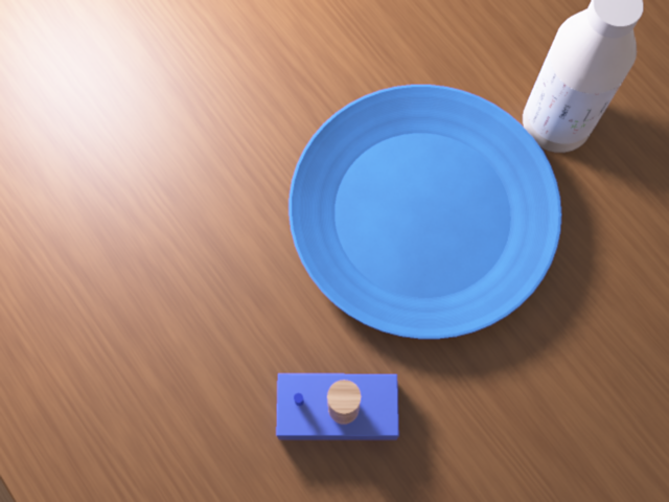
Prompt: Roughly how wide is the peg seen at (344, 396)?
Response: ~2.0 centimeters

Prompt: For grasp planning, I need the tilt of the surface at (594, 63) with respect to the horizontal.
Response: ~66 deg

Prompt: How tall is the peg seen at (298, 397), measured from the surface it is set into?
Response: ~1.5 centimeters

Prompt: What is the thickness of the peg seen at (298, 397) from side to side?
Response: ~0.6 centimeters

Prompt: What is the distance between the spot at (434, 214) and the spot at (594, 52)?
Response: ~16.2 centimeters

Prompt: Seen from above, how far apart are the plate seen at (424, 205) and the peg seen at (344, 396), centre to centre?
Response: ~15.6 centimeters

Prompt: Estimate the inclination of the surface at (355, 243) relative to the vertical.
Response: ~90 deg

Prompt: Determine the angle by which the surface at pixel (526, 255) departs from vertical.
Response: ~65 deg

